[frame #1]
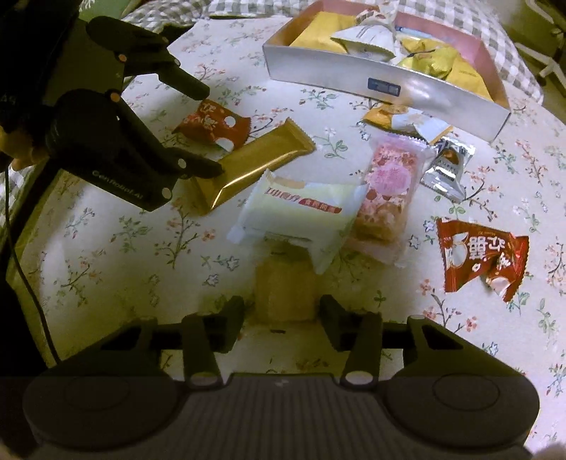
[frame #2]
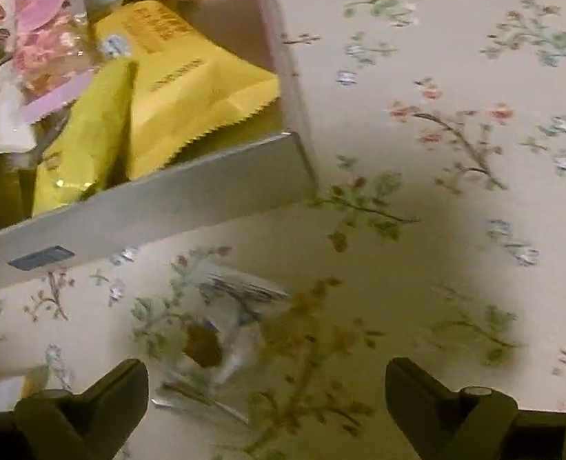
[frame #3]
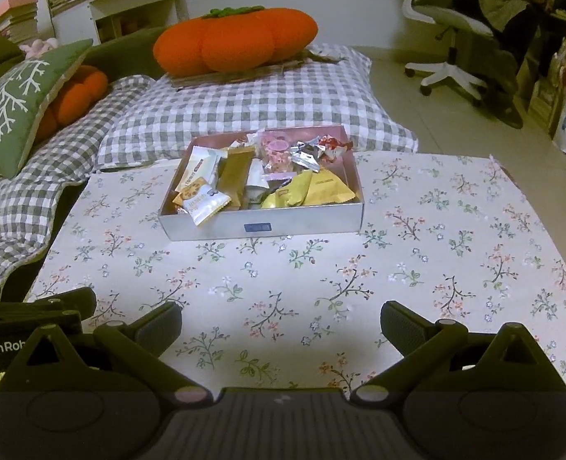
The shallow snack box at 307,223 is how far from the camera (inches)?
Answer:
14.2 inches
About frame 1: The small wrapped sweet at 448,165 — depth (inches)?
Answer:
6.4 inches
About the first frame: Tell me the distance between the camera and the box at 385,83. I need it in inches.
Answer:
7.8 inches
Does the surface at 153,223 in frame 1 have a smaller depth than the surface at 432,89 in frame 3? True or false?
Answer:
True
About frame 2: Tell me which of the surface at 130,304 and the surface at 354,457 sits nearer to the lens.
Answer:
The surface at 354,457
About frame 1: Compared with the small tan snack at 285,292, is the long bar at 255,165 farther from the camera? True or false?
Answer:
True
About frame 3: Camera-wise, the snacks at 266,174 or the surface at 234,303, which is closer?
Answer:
The surface at 234,303
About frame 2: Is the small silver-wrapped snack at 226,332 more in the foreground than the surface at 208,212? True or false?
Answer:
True
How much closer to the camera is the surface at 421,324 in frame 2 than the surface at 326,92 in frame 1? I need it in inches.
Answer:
2.2 inches
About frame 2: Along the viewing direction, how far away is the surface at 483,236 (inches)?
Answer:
7.4 inches
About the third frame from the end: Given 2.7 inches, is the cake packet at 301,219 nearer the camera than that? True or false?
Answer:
False
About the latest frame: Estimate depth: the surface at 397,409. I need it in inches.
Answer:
2.0 inches
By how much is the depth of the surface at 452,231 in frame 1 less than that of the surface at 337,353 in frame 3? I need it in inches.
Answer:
4.7 inches
